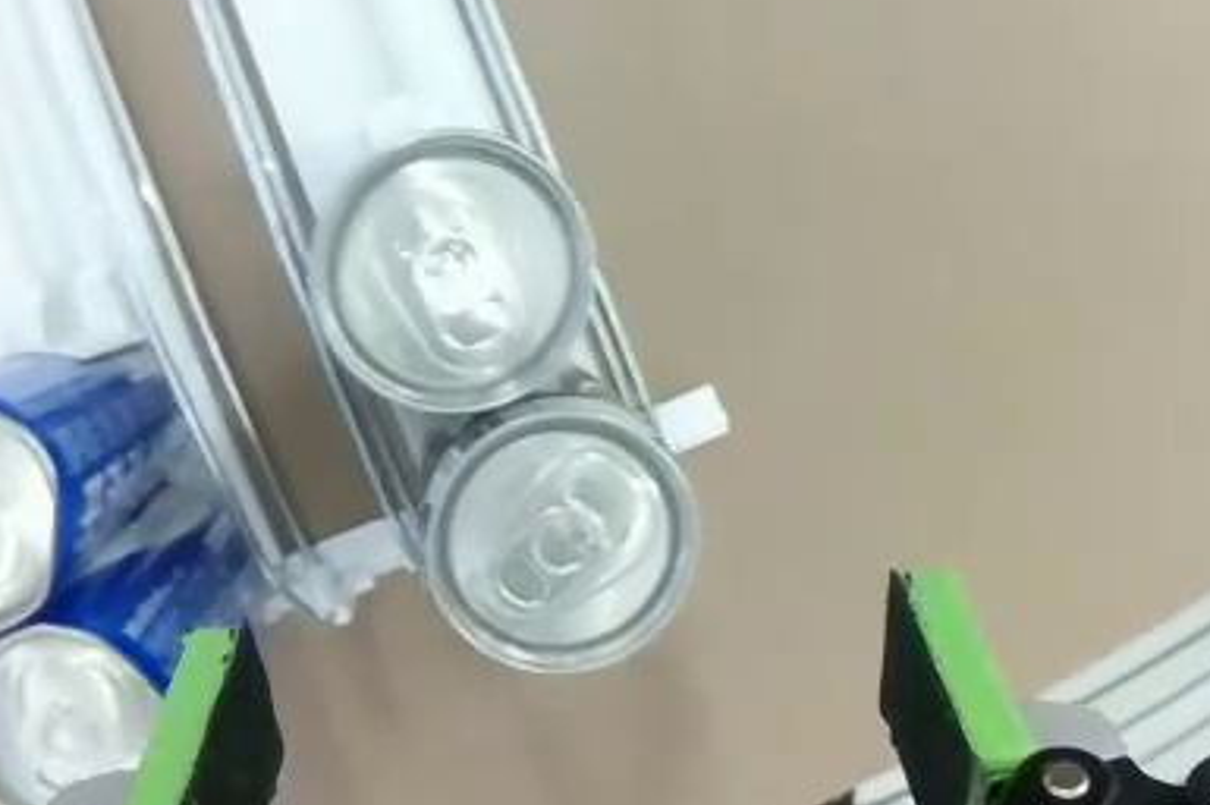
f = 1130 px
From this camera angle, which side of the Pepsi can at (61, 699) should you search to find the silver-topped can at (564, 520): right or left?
Right.
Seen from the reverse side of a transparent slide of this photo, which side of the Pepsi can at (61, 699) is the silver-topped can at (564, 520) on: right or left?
Left.
